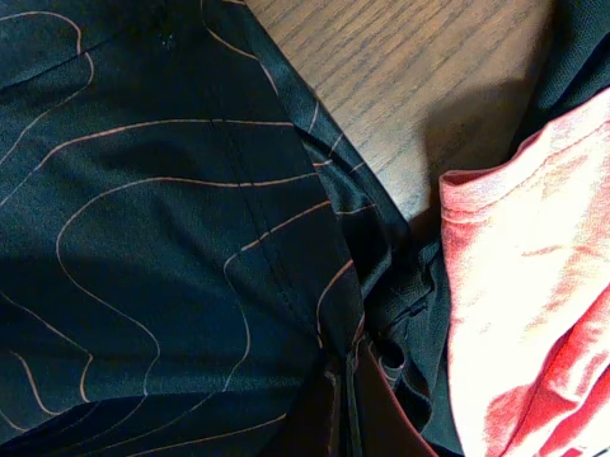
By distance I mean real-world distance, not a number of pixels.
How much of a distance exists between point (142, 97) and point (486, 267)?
142mm

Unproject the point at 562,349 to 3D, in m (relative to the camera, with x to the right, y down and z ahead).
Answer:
(0.139, 0.065, 0.210)

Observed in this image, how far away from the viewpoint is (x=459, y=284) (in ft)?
0.553

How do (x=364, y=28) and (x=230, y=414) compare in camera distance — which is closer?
(x=364, y=28)

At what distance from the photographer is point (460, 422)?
209mm

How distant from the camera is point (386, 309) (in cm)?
16.5

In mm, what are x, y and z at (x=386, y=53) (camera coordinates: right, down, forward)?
(29, -61, 141)

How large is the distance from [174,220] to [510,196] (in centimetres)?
12.1

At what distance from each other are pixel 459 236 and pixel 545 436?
147mm

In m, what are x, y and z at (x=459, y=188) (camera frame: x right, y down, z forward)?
(0.055, -0.014, 0.142)

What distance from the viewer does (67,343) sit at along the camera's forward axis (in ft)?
0.518

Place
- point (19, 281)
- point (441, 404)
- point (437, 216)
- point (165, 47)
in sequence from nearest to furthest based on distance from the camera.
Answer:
point (165, 47) < point (19, 281) < point (437, 216) < point (441, 404)

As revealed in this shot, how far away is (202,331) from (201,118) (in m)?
0.080

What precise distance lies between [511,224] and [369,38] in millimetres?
87

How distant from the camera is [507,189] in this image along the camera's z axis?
143 millimetres

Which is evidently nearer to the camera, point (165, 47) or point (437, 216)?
point (165, 47)

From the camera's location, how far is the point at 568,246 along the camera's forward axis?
0.170 metres

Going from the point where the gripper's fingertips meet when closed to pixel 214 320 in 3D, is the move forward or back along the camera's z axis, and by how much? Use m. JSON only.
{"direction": "forward", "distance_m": 0.067}

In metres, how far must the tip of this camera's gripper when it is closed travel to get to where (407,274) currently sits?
0.080

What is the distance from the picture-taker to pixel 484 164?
0.541 ft

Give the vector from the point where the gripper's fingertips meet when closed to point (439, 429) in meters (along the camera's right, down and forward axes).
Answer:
(0.065, 0.076, 0.124)

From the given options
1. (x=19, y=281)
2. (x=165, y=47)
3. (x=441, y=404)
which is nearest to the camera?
(x=165, y=47)

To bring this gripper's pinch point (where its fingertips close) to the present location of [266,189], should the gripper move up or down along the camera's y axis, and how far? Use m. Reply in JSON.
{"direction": "up", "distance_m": 0.048}

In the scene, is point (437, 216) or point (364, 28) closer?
point (364, 28)

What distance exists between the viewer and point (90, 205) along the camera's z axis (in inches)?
5.65

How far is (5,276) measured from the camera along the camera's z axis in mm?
150
